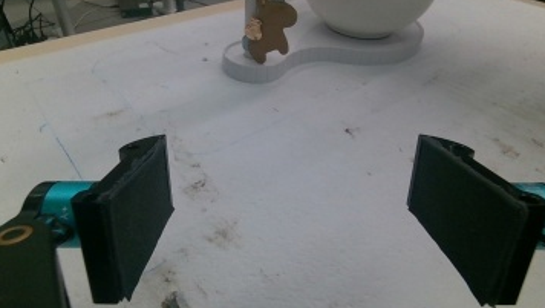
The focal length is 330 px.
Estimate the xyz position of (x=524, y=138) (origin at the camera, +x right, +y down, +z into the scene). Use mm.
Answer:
(197, -12, 265)

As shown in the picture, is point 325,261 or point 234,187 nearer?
point 325,261

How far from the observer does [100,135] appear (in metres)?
0.226

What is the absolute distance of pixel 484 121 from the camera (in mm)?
279

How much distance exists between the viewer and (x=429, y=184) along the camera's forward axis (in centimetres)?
9.8

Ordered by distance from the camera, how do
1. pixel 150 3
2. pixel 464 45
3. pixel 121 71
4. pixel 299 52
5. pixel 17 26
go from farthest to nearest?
1. pixel 150 3
2. pixel 17 26
3. pixel 464 45
4. pixel 299 52
5. pixel 121 71

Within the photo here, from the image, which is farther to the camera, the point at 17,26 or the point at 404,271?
the point at 17,26

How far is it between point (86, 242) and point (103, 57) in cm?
28.8

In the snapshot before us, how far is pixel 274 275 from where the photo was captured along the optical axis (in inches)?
6.40

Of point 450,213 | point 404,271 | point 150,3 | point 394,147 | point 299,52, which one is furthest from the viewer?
point 150,3

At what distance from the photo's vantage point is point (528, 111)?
0.976 ft

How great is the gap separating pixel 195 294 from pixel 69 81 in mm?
220

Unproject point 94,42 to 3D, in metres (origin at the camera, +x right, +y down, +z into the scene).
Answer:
(-0.180, -0.113, 0.327)

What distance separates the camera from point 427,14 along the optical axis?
18.59 inches

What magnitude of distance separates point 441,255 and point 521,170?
109 mm

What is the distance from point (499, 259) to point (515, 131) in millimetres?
251

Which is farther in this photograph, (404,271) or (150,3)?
(150,3)

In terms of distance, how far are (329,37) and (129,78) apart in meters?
0.200

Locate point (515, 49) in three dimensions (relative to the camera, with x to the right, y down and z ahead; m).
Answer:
(0.288, -0.124, 0.401)

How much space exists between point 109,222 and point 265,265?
0.363 ft

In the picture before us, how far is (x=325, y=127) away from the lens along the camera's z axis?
0.831 feet

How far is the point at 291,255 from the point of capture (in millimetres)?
171

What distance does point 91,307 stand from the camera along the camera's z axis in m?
0.143
